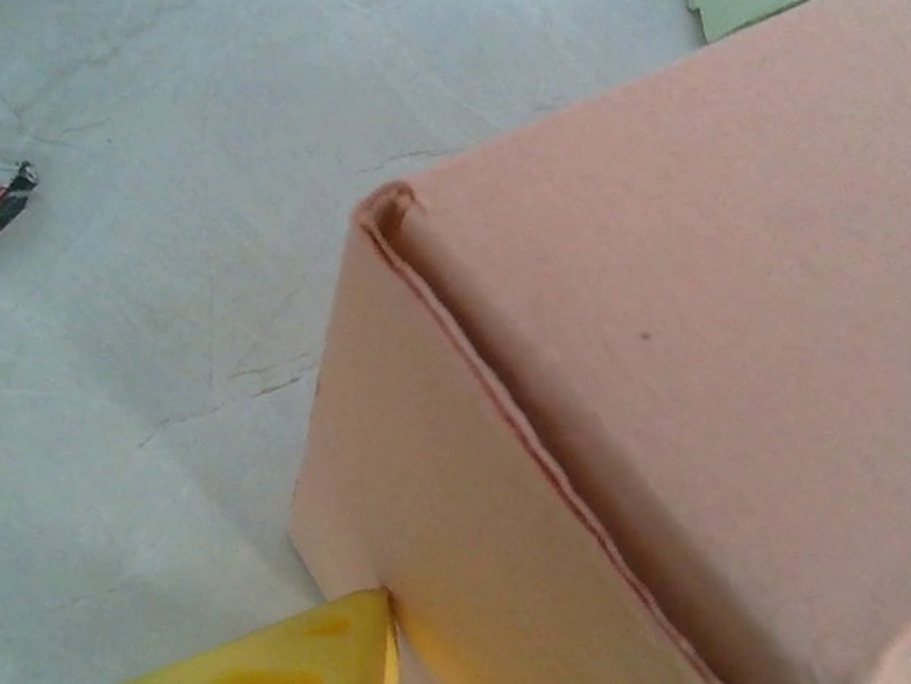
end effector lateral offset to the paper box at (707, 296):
right 1.8 centimeters
